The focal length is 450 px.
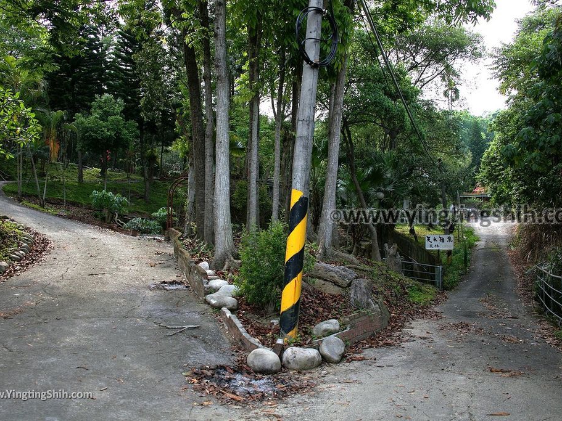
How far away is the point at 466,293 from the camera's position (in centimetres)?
1619

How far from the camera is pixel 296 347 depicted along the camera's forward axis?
6176 millimetres

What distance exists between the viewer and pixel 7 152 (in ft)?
32.5

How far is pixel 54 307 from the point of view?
24.6 ft

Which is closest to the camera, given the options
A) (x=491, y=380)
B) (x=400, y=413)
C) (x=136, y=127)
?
(x=400, y=413)

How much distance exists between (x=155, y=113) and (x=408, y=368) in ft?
69.2

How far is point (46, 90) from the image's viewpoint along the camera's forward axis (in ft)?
96.9

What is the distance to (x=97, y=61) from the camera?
111ft

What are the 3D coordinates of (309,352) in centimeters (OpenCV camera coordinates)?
(39, 195, 611)

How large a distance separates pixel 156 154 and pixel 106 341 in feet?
111

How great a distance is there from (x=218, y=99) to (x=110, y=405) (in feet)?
22.3

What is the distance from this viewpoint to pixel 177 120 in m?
18.4

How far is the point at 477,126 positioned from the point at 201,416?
250ft

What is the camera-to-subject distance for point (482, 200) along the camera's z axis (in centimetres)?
5751

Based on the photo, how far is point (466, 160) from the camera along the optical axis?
42482 millimetres

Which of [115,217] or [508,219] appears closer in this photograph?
[115,217]

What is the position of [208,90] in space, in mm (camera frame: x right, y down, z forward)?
(-1896, -3130, 11567)

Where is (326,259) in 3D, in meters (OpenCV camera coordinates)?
(1.09, 1.19, 10.80)

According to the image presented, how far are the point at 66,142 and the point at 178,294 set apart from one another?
31338mm

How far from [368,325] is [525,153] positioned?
489 cm

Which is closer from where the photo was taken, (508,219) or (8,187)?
(8,187)

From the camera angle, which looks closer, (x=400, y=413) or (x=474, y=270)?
(x=400, y=413)

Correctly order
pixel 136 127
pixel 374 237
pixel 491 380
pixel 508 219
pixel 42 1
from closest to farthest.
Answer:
1. pixel 491 380
2. pixel 42 1
3. pixel 374 237
4. pixel 136 127
5. pixel 508 219
